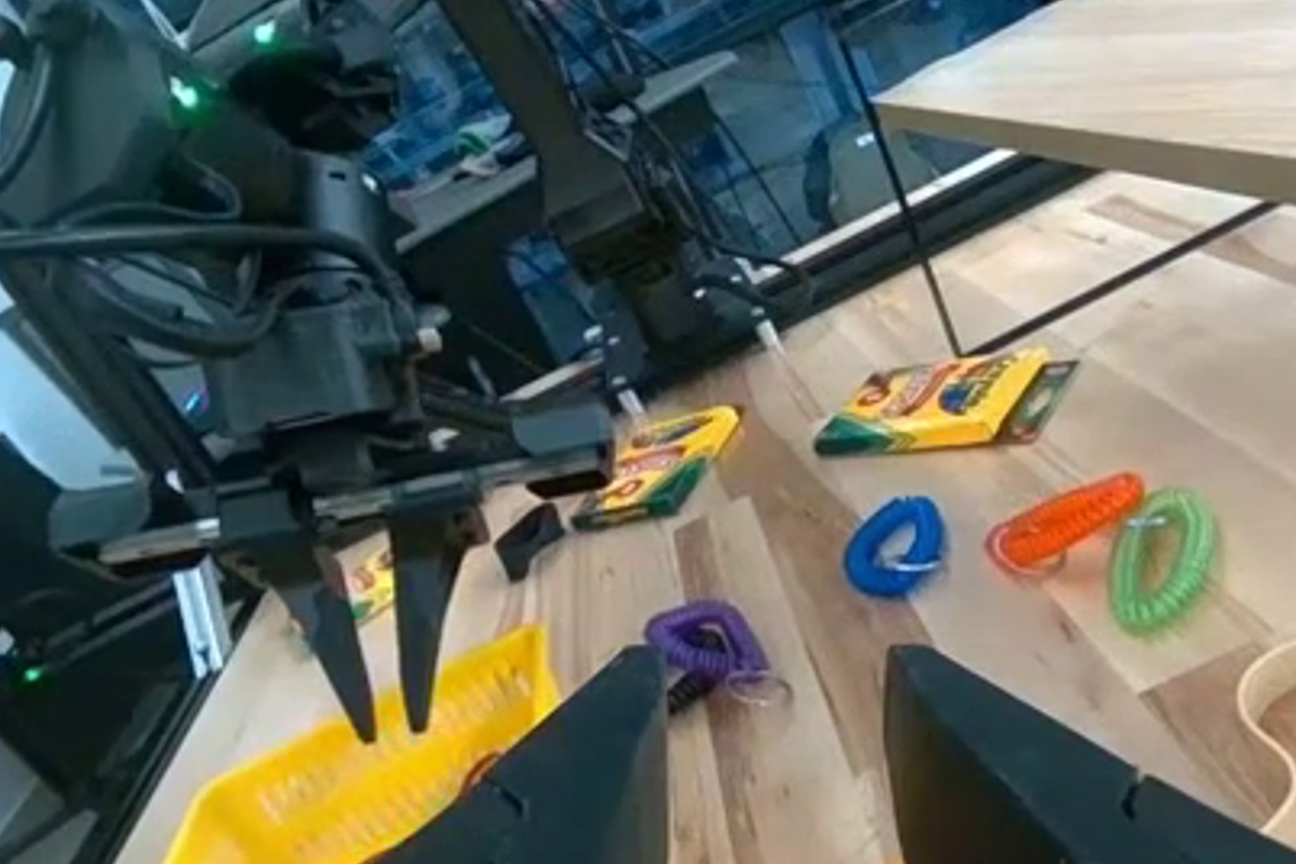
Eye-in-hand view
Query: For a loop over y counting down from height-1 in top-left-origin pixel coordinates, which is reached first, the purple coil at <726, 652> or the orange coil at <1078, 514>?
Result: the purple coil
Query: To help a person at the camera spot the purple coil at <726, 652>, should I tell them it's right or left of the green coil at <1149, 610>?
Result: left
Query: In a coordinate system for this image where y increases upward, would the orange coil at <1078, 514> get a lower y value than the purple coil at <726, 652>?
Result: no
Query: If the robot clears objects from right to left in the image, which does it pick first, the purple coil at <726, 652> or the orange coil at <1078, 514>?
Result: the orange coil
Query: Would the orange coil at <1078, 514> sit on the right once the photo is rotated through 180 degrees?
Result: no
Query: Splitting the image down the middle and listing items per half, on which half's list, left or right, does the green coil at <1149, 610> not appear?
Result: left
